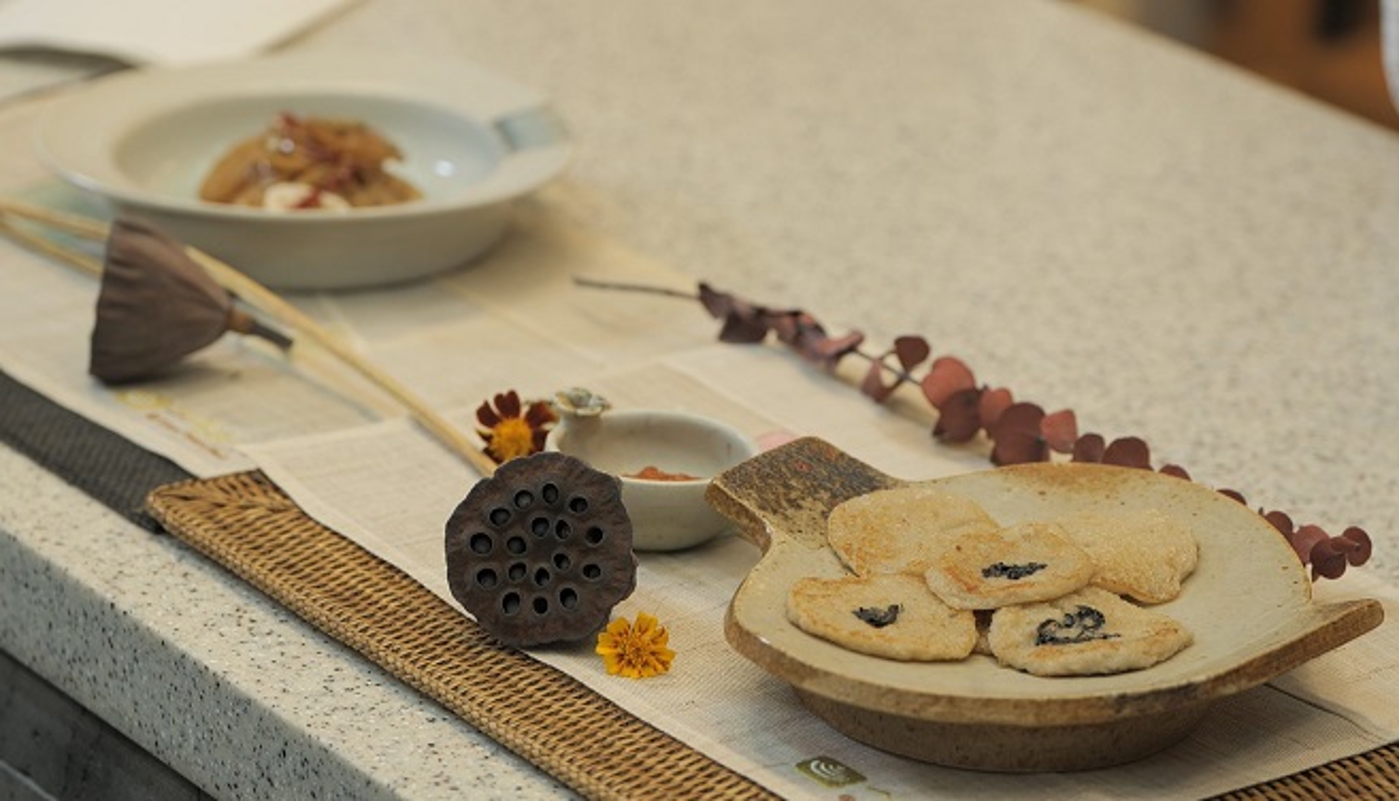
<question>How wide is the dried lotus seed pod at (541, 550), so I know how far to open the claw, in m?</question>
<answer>0.08</answer>
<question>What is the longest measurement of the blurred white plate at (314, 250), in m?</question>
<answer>0.28</answer>
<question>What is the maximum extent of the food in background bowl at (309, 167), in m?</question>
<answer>0.10</answer>
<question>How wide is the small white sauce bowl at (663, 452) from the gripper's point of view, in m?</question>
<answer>0.08</answer>
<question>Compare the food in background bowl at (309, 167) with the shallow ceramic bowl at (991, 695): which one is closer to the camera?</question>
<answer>shallow ceramic bowl</answer>
